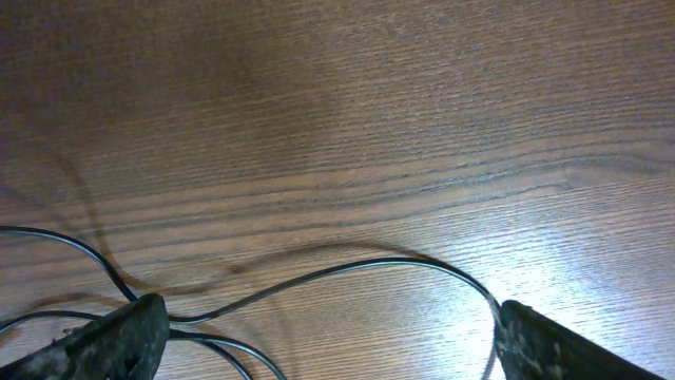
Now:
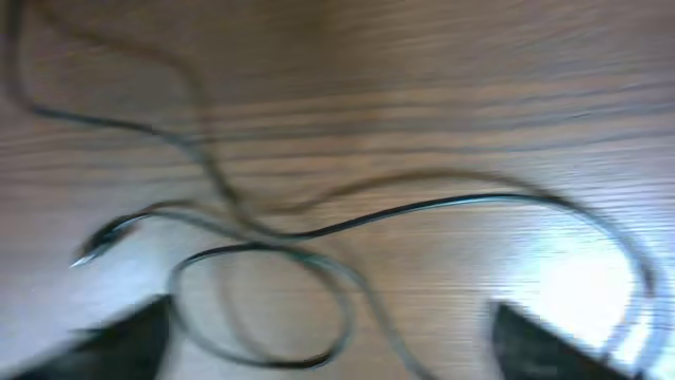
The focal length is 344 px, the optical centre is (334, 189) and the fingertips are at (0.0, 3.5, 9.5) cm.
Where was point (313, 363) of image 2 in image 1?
out of view
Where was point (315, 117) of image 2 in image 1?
[206, 204]
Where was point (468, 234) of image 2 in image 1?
[356, 296]
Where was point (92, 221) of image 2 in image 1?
out of view
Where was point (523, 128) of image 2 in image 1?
[385, 202]
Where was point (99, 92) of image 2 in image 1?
out of view
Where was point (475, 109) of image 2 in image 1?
[342, 189]
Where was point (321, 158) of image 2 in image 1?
[214, 241]
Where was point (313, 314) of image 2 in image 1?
out of view
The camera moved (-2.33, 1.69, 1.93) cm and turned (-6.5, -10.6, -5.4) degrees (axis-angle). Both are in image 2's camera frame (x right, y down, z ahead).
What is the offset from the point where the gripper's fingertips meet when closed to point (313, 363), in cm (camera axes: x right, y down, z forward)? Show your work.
In image 1: out of view, so can't triangulate
Depth ≈ 20.8 cm
Right of the camera ≈ -1.3 cm
Down from the camera ≈ 10.7 cm
Offset = (right, down, depth) - fingertips = (-1.3, 10.7, 20.8) - (0.0, 3.5, 9.5) = (-1.3, 7.2, 11.3) cm
If I closed now, would that point be between the fingertips? no
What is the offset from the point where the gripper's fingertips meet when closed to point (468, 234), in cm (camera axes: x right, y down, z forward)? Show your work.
In image 1: (356, 296)
Lens distortion: small
With the camera's turn undone = (356, 296) rotated by (6.5, 10.6, 5.4) degrees = (411, 261)
Shift in x = 411 - 468 = -57 px
Pixels from centre = 411 - 334 = 77 px
Depth = (focal length * move right - pixels from centre * move ahead) / shift = (344 * (-2.33) - 77 * 1.93) / (-57) = (-801.52 - 148.61) / (-57) = -950.13 / (-57) = 16.7 cm
Right of the camera = (x - centre x) * depth / focal length = (468 - 334) * 16.7 / 344 = 6.5 cm
Down from the camera = (y - centre y) * depth / focal length = (234 - 189) * 16.7 / 344 = 2.2 cm
Offset = (right, down, depth) - fingertips = (6.5, 2.2, 16.7) - (0.0, 3.5, 9.5) = (6.5, -1.3, 7.2) cm
If I closed now, would that point be between the fingertips? no
